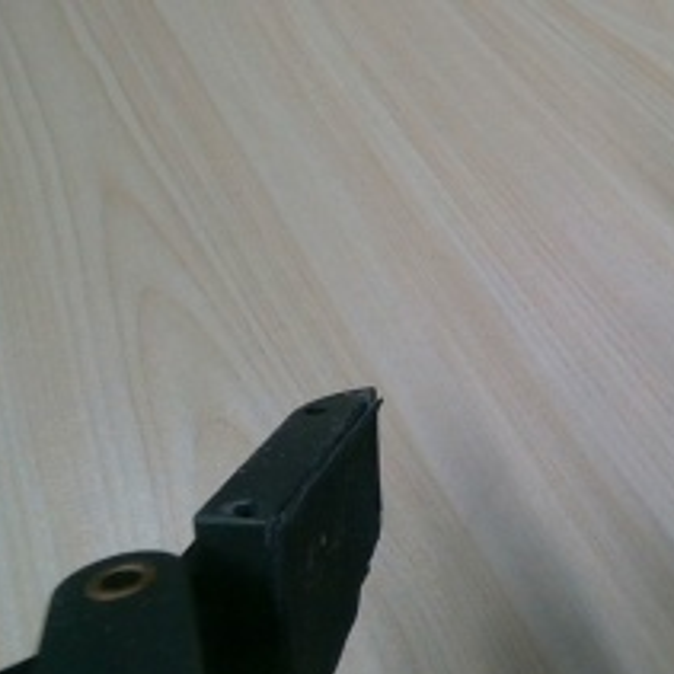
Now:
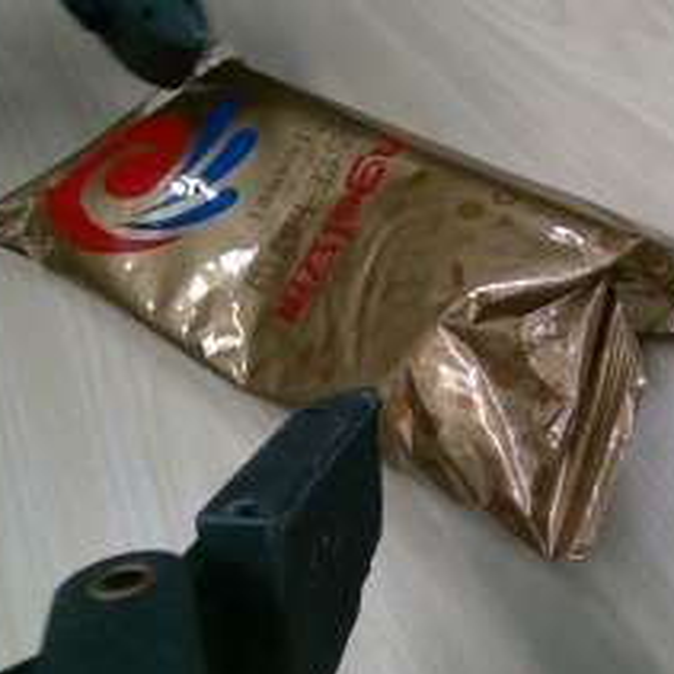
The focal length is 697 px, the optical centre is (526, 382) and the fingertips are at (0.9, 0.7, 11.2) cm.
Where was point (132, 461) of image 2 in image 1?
[112, 391]
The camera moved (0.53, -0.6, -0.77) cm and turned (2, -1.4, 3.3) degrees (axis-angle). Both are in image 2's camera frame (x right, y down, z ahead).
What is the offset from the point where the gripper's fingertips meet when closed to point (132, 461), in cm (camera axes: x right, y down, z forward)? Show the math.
Same point in image 1: (112, 391)
Lens distortion: small
Corrected for the turn = (112, 391) rotated by (-2, 1.4, -3.3) degrees = (136, 438)
Disparity in y = 438 - 461 = -23 px
Pixels from centre = 438 - 382 = 56 px
Depth = (focal length * move down - pixels from centre * move ahead) / disparity = (697 * (-0.6) - 56 * (-0.77)) / (-23) = (-418.2 - (-43.12)) / (-23) = -375.08 / (-23) = 16.3 cm
Right of the camera = (x - centre x) * depth / focal length = (132 - 526) * 16.3 / 697 = -9.2 cm
Down from the camera = (y - centre y) * depth / focal length = (461 - 382) * 16.3 / 697 = 1.8 cm
From the fingertips = (right, down, depth) - fingertips = (-9.2, 1.8, 16.3) - (0.9, 0.7, 11.2) = (-10.1, 1.1, 5.1) cm
Between the fingers? no
